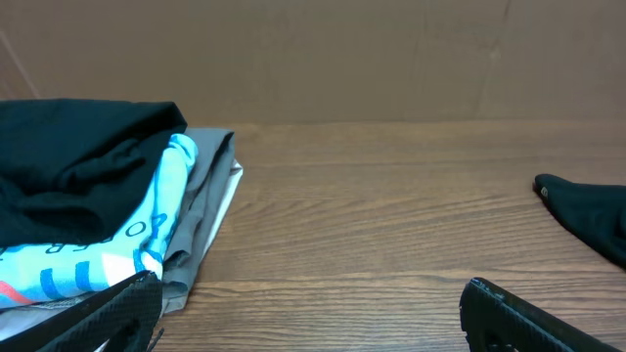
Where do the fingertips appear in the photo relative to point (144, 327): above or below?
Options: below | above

above

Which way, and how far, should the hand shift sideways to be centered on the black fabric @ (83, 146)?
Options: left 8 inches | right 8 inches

left 8 inches

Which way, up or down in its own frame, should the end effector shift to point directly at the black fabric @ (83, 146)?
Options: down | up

down

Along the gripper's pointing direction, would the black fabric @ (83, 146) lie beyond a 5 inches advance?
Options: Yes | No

Yes

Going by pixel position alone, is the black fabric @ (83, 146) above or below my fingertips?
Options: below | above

above

